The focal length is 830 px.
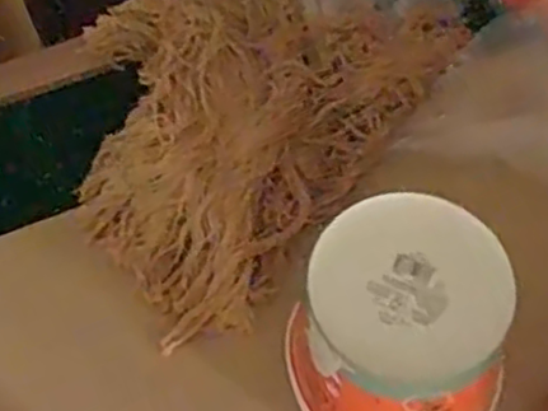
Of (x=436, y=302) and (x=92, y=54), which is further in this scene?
(x=92, y=54)

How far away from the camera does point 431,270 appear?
0.54 m

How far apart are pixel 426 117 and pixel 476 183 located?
0.251 ft

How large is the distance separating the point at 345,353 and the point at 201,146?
0.25m

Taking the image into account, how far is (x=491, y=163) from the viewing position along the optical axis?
72.6cm

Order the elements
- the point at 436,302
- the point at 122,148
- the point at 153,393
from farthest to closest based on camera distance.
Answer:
the point at 122,148 > the point at 153,393 > the point at 436,302

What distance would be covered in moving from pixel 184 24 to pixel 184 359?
307 millimetres

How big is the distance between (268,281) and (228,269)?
35mm

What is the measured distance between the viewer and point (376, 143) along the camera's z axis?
2.411 ft

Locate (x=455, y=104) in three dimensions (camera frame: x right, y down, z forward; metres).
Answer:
(0.165, -0.091, 0.753)

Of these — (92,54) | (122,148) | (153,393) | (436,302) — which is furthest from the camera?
(92,54)

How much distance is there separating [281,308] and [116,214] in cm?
16.2

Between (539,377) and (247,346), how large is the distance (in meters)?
0.22

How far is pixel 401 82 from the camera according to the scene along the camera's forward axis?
2.488ft

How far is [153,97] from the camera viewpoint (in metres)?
0.72

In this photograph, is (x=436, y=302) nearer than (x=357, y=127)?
Yes

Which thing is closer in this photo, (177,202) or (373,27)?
(177,202)

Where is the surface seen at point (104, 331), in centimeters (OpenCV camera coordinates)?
(-13.7, 10.2, 67.6)

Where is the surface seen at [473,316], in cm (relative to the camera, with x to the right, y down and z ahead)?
(12.4, 6.9, 51.8)

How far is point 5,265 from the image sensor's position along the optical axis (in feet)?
2.31

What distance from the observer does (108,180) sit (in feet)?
2.37

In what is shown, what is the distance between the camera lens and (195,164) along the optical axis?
2.291ft

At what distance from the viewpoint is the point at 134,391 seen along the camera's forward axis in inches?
25.73
